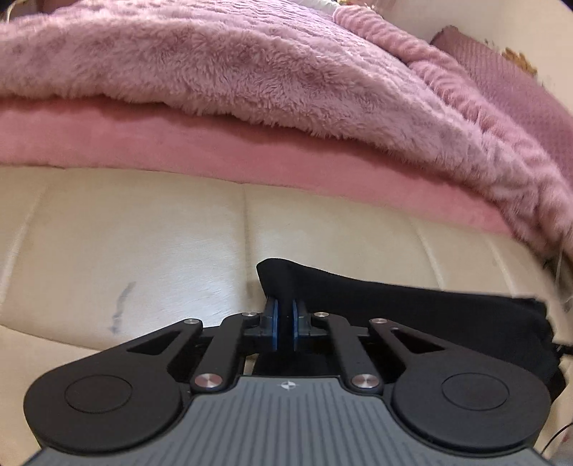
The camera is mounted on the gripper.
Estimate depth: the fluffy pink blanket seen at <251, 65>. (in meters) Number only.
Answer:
0.234
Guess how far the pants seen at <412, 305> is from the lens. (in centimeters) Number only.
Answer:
18.2
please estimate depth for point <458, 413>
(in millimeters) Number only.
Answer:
41
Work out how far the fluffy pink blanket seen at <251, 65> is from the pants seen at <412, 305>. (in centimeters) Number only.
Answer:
27.1
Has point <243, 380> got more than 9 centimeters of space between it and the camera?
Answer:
No
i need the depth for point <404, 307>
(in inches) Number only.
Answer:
7.1
